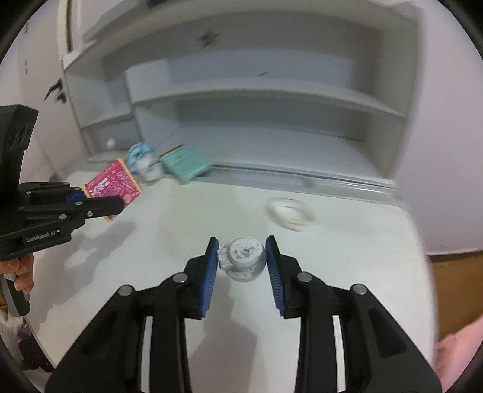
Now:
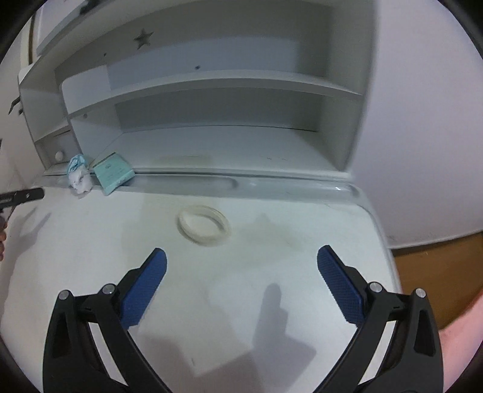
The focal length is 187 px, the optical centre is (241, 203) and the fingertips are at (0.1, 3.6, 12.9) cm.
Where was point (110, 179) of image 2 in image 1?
[186, 169]
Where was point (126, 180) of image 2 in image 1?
[204, 171]
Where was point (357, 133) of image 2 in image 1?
[401, 148]
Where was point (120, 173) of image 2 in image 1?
[196, 165]
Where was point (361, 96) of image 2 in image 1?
[404, 117]
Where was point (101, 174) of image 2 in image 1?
[173, 164]
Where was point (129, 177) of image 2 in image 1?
[207, 169]
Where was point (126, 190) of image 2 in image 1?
[204, 180]
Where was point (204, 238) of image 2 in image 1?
[294, 225]
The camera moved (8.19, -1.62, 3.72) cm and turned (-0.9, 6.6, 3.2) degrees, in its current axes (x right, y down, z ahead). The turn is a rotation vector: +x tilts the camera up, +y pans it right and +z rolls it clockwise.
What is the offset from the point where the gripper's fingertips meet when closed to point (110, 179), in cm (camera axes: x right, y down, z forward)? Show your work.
Same point in image 1: (186, 169)
Lens distortion: too large to triangulate
Depth ≈ 22.9 cm
Right of the camera ≈ -19.7 cm
Down from the camera ≈ -3.7 cm
From the fingertips = (right, down, depth) − fingertips = (-19.7, -3.7, 22.9) − (0.1, 3.6, 12.9) = (-19.8, -7.3, 10.0) cm
Is that point where the fingertips would close? no
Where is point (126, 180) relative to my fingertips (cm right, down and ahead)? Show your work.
Same point in image 1: (204, 171)
Lens distortion: too large to triangulate
Depth ≈ 24.2 cm
Right of the camera ≈ -17.2 cm
Down from the camera ≈ -3.5 cm
From the fingertips = (right, down, depth) − fingertips = (-17.2, -3.5, 24.2) − (0.1, 3.6, 12.9) = (-17.3, -7.1, 11.3) cm
Is that point where the fingertips would close? no
